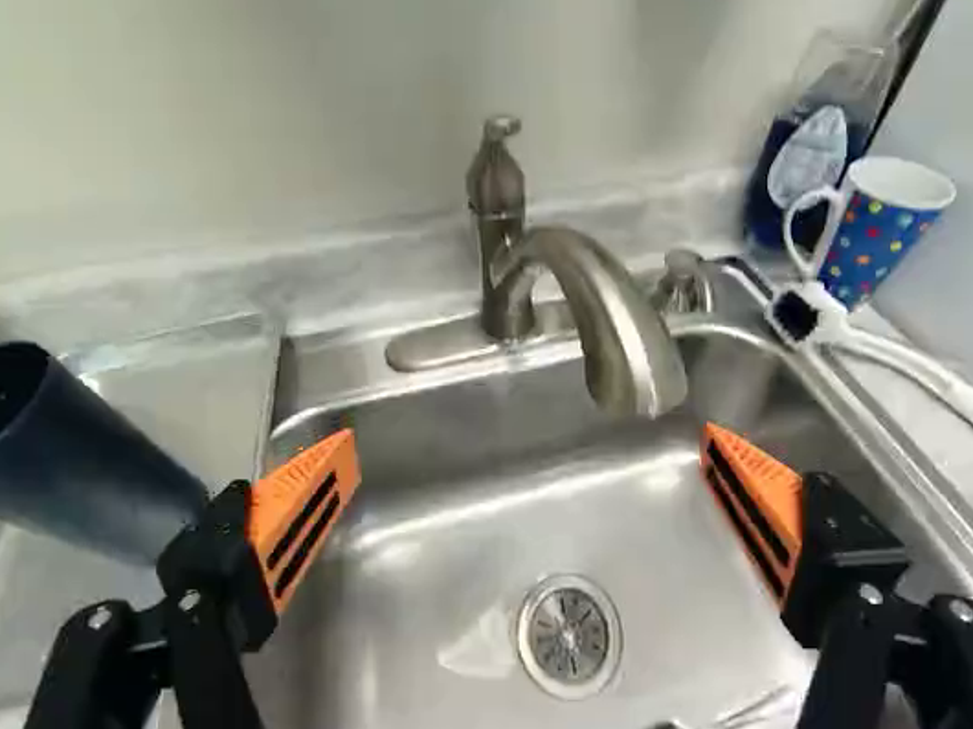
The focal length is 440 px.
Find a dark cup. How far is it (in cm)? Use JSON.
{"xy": [24, 447], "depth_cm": 21.9}
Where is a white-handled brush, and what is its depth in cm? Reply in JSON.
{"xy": [805, 313], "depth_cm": 43.3}
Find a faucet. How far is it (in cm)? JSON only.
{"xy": [628, 349], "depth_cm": 21.7}
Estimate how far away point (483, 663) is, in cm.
46.7
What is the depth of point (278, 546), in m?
0.13
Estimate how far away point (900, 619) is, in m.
0.10
